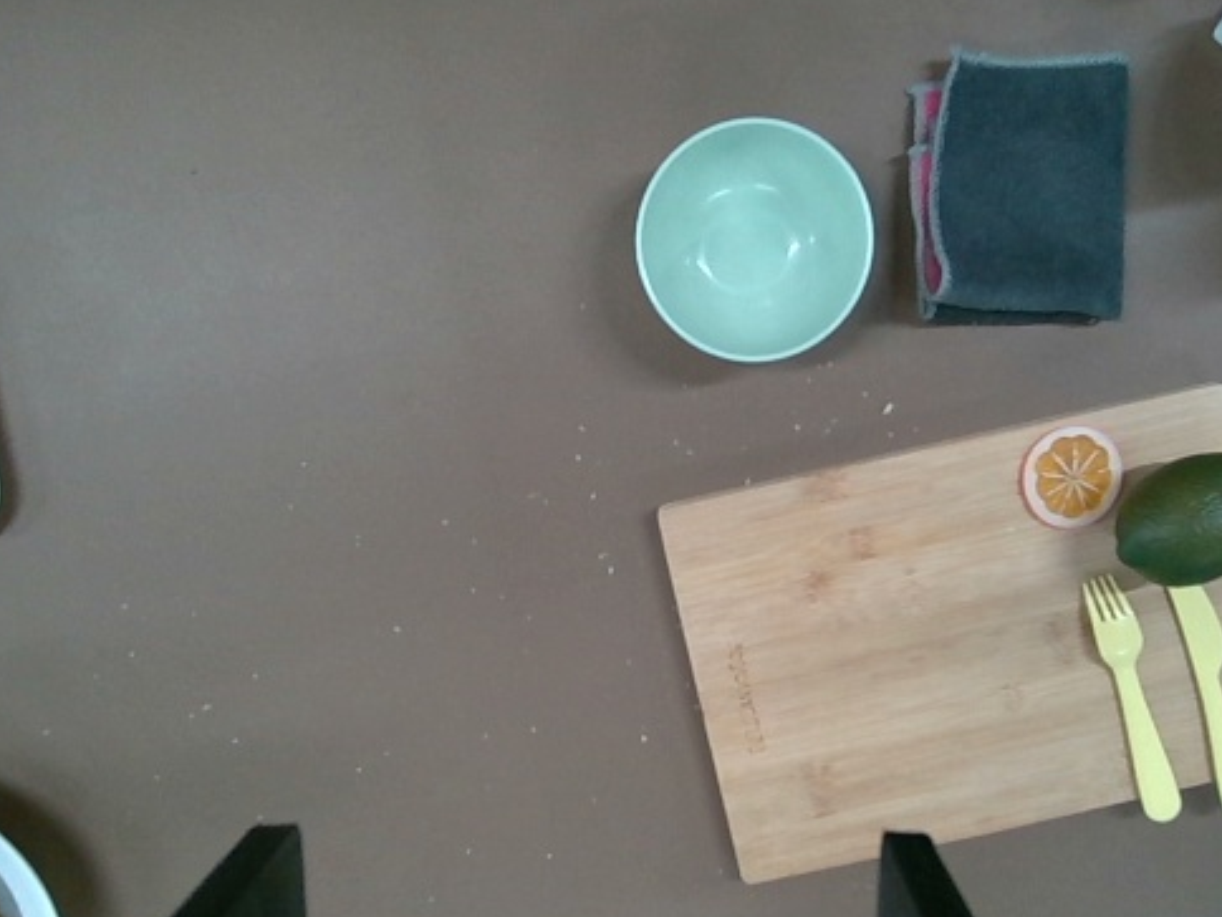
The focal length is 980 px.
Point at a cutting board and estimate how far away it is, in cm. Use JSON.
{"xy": [902, 678], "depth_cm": 57.1}
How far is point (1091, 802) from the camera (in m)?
0.586
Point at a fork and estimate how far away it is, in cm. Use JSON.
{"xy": [1117, 627], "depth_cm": 55.6}
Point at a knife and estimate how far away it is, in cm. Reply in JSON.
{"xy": [1195, 610], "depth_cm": 56.2}
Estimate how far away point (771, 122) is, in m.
0.482
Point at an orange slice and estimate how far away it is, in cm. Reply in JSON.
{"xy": [1071, 481], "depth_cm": 54.9}
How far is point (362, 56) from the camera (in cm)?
52.6
